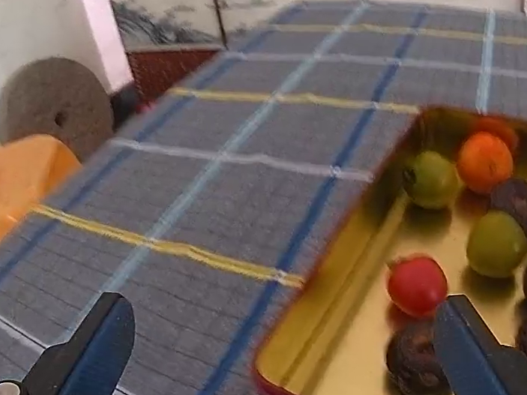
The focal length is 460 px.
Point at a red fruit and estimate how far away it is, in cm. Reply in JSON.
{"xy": [416, 286], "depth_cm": 22.3}
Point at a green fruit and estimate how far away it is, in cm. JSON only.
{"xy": [430, 178], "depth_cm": 28.3}
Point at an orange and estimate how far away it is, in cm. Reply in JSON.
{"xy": [484, 160], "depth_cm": 28.6}
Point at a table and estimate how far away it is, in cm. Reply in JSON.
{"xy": [250, 147], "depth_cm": 40.3}
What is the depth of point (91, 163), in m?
0.426
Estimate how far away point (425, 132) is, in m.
0.319
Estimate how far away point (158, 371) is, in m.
0.230
